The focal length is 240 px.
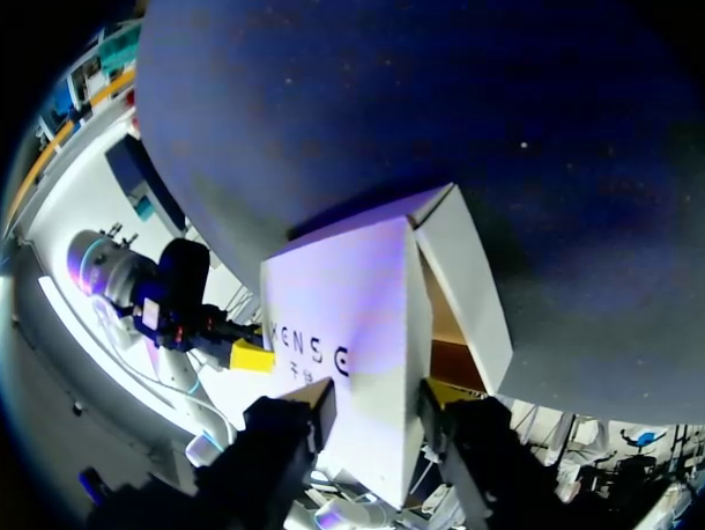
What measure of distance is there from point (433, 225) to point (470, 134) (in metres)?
0.04

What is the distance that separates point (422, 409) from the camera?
88mm

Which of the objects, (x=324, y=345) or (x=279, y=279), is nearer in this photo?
(x=324, y=345)

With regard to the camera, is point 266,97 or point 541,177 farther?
point 266,97

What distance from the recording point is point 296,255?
16.0 centimetres

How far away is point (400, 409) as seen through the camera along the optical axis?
8.5 centimetres

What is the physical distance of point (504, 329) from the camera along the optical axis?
5.16 inches

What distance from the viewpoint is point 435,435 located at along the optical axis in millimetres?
69

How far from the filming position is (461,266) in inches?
3.82

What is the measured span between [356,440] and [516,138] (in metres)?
0.16

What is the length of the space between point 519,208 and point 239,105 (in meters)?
0.19

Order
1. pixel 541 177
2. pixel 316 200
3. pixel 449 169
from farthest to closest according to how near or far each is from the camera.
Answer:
pixel 316 200
pixel 449 169
pixel 541 177

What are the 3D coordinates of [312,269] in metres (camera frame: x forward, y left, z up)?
(0.141, 0.023, -0.002)

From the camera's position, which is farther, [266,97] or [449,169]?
[266,97]

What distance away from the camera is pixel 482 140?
0.08 meters

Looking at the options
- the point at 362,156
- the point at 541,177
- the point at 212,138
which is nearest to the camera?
the point at 541,177

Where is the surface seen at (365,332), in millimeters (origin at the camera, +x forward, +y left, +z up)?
(101, -6, -29)

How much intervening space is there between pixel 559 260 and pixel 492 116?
0.237 ft

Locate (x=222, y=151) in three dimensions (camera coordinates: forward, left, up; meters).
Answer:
(0.202, 0.134, 0.118)

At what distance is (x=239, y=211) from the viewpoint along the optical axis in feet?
0.93

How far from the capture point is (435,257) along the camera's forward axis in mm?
86

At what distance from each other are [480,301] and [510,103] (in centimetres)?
9.2

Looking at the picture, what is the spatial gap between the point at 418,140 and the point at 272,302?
17.4 cm
